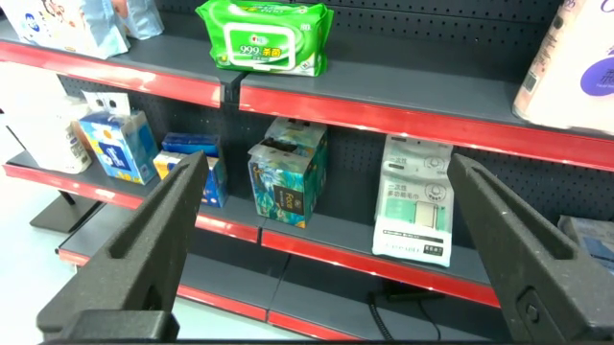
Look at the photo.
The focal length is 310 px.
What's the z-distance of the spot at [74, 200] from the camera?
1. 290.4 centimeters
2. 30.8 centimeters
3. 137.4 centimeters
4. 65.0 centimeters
3. 137.4 centimeters

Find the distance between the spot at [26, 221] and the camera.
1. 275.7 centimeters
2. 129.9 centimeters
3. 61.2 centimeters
2. 129.9 centimeters

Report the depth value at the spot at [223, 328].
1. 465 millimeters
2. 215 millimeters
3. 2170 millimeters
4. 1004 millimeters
4. 1004 millimeters

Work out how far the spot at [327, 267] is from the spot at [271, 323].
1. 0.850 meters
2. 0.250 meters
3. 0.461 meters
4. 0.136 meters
2. 0.250 meters

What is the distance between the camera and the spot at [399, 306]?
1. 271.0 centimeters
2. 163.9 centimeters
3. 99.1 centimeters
3. 99.1 centimeters

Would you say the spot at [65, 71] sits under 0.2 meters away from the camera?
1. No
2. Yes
1. No

